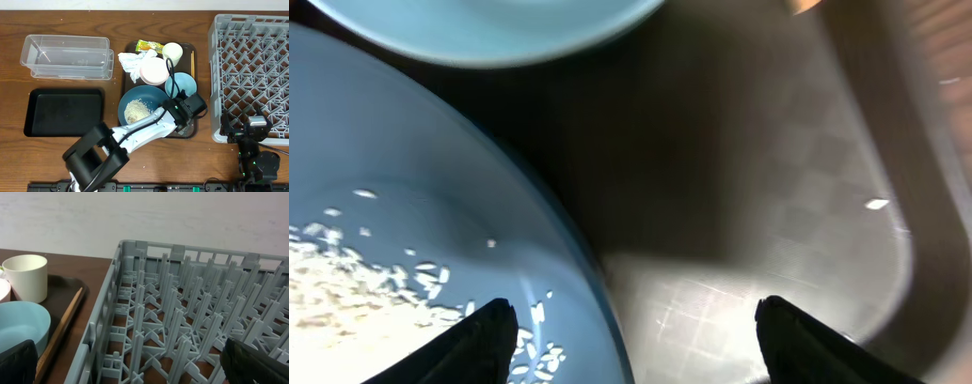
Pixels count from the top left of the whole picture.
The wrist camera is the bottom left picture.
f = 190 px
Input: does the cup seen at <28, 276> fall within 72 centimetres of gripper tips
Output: yes
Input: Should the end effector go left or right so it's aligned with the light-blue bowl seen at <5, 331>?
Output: left
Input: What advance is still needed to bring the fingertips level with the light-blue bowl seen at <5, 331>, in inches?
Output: 6.9 inches
